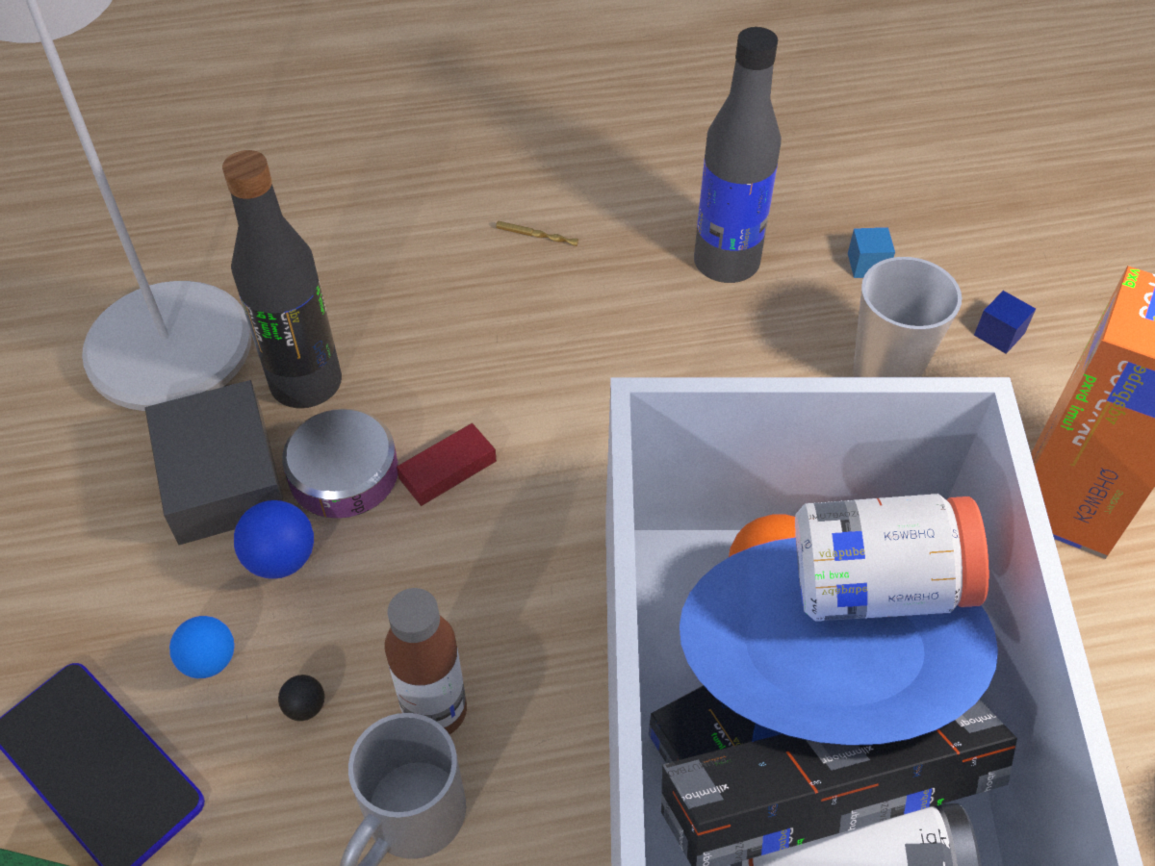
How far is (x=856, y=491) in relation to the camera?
34.60 inches

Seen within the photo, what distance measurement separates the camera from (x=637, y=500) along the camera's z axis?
889 mm

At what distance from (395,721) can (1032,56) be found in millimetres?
969

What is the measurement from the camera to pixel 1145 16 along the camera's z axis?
131.3 cm

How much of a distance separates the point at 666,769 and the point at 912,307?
484 millimetres

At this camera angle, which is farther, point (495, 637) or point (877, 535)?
point (495, 637)

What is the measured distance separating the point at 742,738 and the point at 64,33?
729 millimetres

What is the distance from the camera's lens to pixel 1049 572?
708 millimetres

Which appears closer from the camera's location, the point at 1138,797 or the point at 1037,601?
the point at 1037,601

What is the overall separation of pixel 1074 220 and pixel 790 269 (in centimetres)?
27.6

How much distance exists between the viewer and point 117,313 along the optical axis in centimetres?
103.1

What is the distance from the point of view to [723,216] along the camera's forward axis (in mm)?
1017

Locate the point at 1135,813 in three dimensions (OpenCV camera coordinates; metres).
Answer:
(0.364, 0.248, 0.795)

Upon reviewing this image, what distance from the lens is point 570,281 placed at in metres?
1.08

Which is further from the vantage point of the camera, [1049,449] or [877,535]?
[1049,449]

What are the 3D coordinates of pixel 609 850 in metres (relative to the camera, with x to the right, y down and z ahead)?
(0.021, 0.267, 0.780)

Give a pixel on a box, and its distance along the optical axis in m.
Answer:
(211, 460), 0.910 m

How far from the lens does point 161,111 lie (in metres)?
1.22
